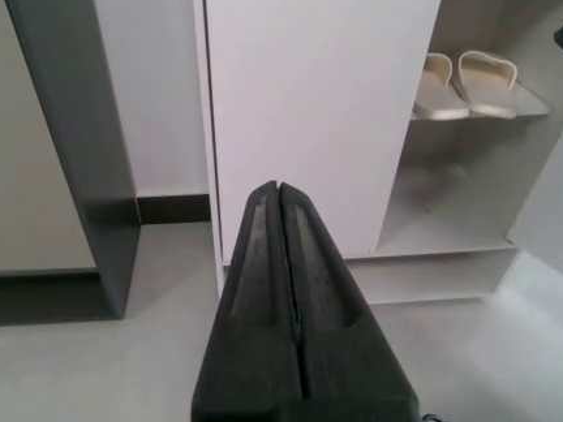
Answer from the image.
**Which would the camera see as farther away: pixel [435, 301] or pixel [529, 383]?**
pixel [435, 301]

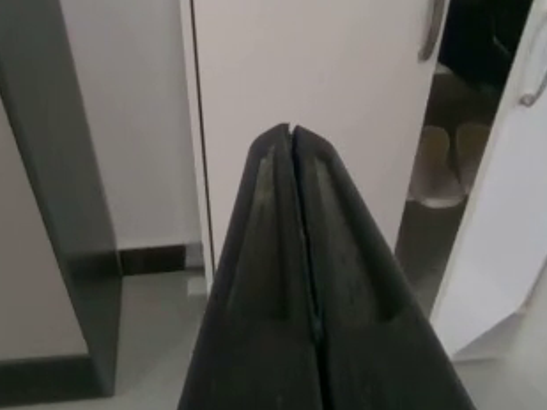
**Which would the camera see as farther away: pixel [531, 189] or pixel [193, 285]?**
pixel [193, 285]

